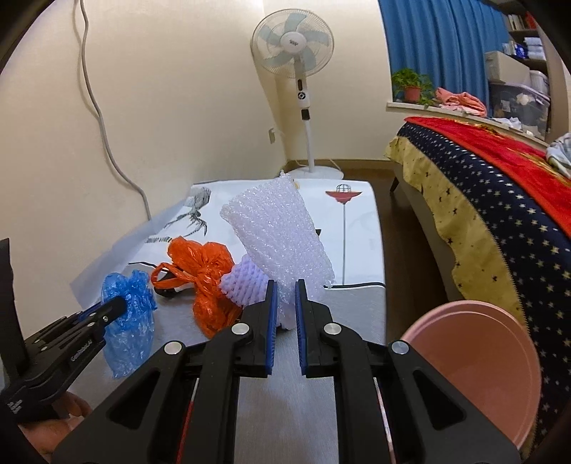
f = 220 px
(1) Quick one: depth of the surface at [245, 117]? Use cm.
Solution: about 89.6 cm
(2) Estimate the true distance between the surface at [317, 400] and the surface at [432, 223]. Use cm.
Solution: about 59.7 cm
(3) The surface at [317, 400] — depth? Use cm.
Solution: about 15.5 cm
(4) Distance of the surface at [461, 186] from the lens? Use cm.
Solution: about 36.3 cm
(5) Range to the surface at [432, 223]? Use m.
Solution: about 0.549 m
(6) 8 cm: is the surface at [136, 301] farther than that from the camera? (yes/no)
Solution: yes
